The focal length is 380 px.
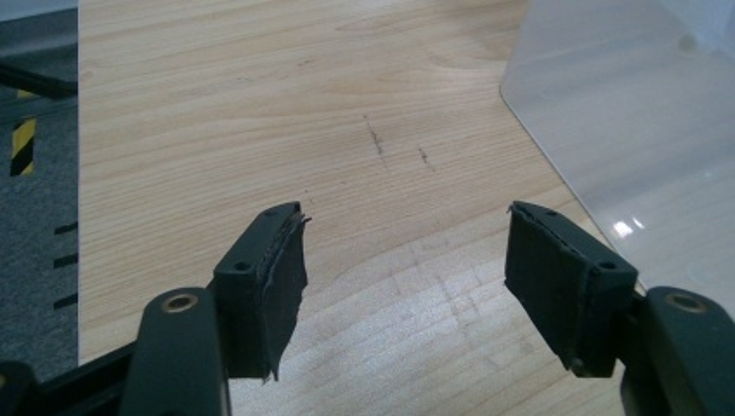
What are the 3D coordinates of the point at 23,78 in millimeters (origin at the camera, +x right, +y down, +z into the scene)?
(-859, -321, 932)

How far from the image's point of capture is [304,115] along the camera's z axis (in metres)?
0.213

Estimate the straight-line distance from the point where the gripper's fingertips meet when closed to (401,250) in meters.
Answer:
0.062

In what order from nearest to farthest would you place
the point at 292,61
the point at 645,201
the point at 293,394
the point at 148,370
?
the point at 148,370 < the point at 293,394 < the point at 645,201 < the point at 292,61

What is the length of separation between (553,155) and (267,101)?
0.161m

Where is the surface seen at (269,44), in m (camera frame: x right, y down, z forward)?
(-0.064, -0.106, 0.243)

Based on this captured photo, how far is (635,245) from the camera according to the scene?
0.574ft

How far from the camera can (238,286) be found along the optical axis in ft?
0.224

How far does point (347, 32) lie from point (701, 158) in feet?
0.667

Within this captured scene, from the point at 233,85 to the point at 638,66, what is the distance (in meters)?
0.201

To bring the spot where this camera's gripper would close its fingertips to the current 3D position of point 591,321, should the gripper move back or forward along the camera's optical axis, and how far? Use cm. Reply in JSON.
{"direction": "back", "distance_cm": 4.2}

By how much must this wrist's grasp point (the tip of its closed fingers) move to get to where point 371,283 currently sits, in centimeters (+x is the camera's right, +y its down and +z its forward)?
(-0.8, 2.6, 5.3)

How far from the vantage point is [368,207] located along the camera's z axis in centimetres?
18.5

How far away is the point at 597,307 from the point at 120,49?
28.7cm

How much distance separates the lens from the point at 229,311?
0.069 metres

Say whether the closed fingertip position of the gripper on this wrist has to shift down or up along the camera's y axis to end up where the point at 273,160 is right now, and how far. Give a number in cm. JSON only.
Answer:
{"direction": "up", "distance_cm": 3.2}

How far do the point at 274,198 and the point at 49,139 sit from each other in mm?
1072

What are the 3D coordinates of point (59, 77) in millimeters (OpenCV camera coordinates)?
(-877, -371, 1061)

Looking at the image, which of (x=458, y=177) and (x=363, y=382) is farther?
(x=458, y=177)

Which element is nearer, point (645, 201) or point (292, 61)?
point (645, 201)

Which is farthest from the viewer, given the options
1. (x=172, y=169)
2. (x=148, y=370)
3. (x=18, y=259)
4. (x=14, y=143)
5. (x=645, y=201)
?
(x=14, y=143)

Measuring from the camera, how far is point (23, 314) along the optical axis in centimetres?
72.4

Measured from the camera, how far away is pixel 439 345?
0.153 meters

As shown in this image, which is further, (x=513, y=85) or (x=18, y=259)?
(x=18, y=259)

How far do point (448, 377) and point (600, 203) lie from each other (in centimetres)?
11.3

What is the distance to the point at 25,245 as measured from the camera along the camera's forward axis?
793 millimetres

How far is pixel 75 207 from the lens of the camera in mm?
837
